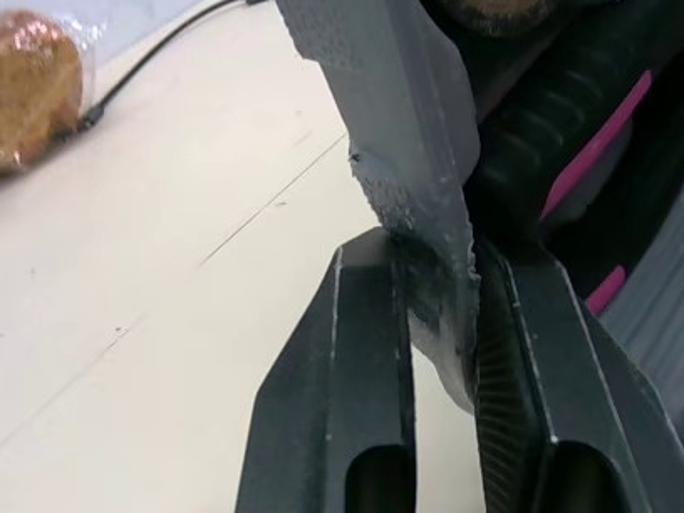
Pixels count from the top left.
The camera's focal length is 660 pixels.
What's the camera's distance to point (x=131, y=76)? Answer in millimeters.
About 599 mm from the camera.

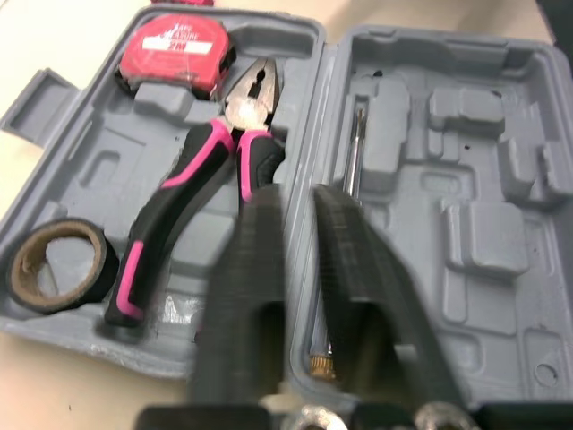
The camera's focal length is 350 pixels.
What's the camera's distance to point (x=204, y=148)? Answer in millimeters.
About 163 mm from the camera.

